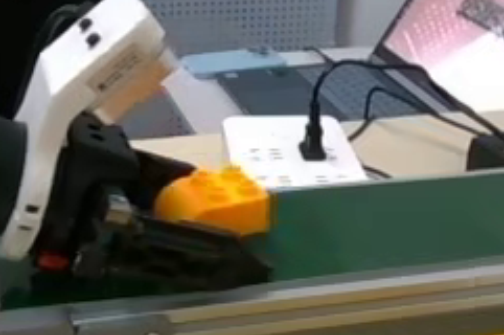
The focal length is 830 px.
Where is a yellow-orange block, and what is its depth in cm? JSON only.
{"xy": [222, 199], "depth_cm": 35.7}
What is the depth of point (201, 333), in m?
0.35
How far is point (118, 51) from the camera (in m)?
0.31
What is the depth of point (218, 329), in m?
0.35
